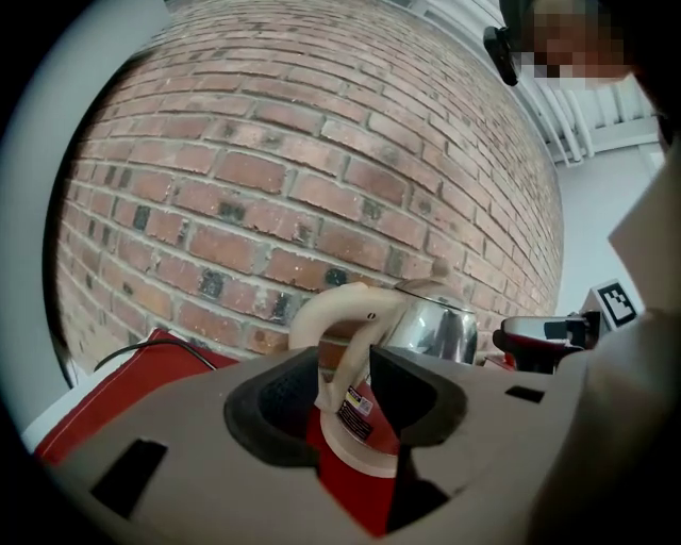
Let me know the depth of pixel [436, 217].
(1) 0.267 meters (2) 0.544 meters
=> (1)
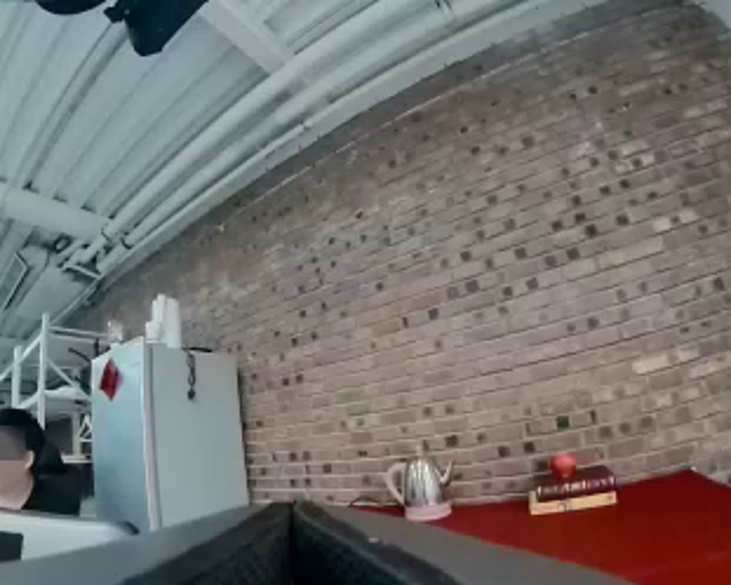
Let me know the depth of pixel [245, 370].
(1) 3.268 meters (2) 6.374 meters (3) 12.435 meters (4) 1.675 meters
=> (4)
